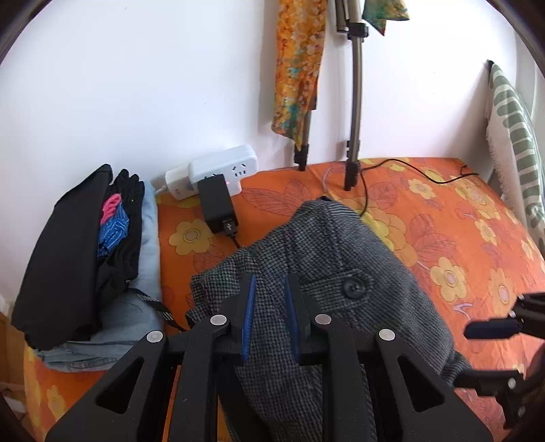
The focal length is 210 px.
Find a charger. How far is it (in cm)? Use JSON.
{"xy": [216, 204], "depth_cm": 23.5}
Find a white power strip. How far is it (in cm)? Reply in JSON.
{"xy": [235, 163], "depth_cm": 26.2}
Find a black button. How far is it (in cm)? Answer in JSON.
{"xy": [353, 286], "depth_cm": 12.9}
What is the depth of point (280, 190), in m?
0.319
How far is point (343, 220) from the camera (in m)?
0.160
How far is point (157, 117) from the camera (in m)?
0.244
